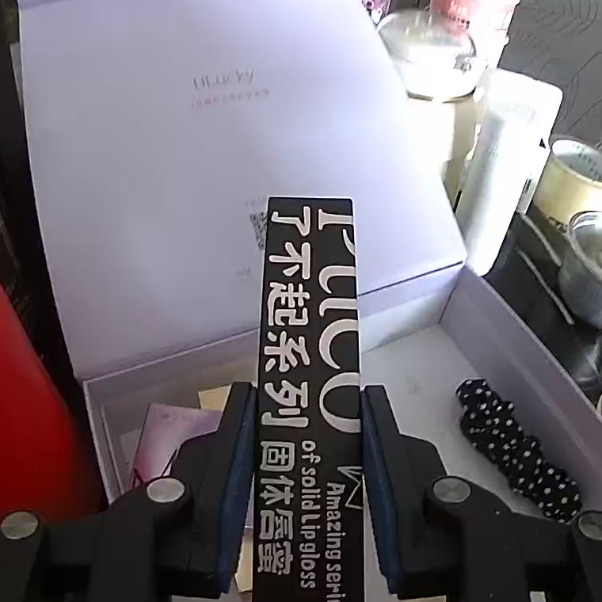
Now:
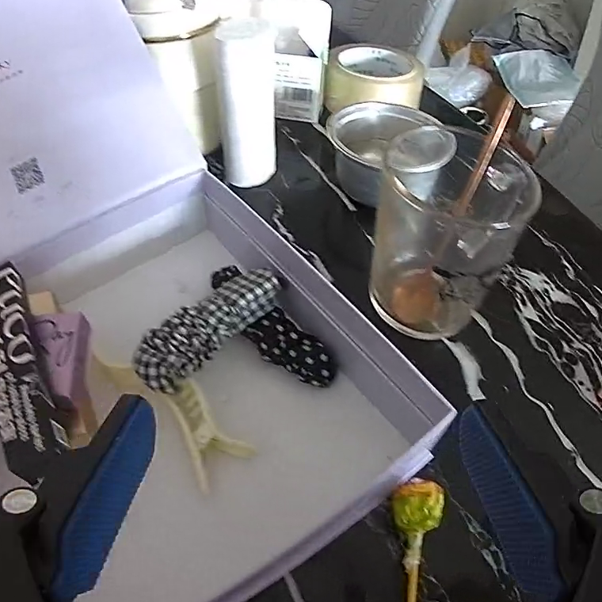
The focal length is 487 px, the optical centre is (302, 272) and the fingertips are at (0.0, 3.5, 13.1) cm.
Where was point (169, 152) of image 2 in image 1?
[435, 236]
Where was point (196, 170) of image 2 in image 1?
[457, 262]
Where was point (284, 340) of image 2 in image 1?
[542, 474]
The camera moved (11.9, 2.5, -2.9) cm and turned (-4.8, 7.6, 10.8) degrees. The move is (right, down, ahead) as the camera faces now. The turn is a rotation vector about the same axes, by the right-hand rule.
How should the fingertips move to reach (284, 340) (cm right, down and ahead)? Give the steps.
Match in image 1: (542, 474)
Lens distortion: too large to triangulate
Depth ≈ 27.1 cm
Right of the camera = (x - centre x) · depth / focal length = (284 - 302) · 27.1 / 487 = -1.0 cm
Down from the camera = (y - centre y) · depth / focal length = (340 - 272) · 27.1 / 487 = 3.8 cm
From the fingertips = (right, down, depth) - fingertips = (-1.0, 3.8, 27.1) - (0.0, 3.5, 13.1) = (-1.0, 0.3, 14.0) cm
If I closed now, would that point be between the fingertips? no
